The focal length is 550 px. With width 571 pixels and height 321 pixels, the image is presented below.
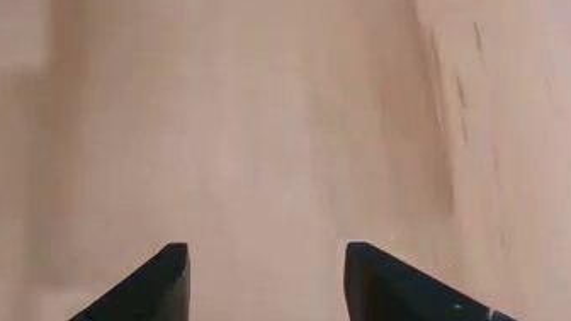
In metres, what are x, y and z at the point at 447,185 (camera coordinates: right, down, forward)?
(0.053, 0.009, 0.189)

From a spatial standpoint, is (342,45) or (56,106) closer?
(56,106)

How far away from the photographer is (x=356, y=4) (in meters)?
0.212

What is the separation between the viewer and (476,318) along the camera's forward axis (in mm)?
76

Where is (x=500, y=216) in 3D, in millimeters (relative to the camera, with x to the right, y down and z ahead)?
(69, 18, 187)

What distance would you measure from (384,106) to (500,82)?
4.4 centimetres

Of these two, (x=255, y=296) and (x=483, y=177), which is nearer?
(x=255, y=296)

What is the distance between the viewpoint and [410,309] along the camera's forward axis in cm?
8.1

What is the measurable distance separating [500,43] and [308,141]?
0.083m

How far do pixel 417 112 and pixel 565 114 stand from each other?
0.053 meters

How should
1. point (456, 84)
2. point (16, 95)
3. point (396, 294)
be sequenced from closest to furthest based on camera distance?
point (396, 294), point (16, 95), point (456, 84)

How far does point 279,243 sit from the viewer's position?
0.576 ft

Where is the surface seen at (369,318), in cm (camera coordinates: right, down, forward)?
(1.4, 2.7, 9.6)

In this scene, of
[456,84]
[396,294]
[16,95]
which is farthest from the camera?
[456,84]

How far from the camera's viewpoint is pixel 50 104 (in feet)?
0.602

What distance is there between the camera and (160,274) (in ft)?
0.281

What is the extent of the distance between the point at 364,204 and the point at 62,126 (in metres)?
0.105

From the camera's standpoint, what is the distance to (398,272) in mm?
93

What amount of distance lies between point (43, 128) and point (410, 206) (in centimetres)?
12.6

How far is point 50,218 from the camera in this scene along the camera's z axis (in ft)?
0.556

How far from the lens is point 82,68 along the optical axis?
190 millimetres

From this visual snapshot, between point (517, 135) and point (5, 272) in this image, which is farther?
point (517, 135)

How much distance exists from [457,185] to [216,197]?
80 millimetres
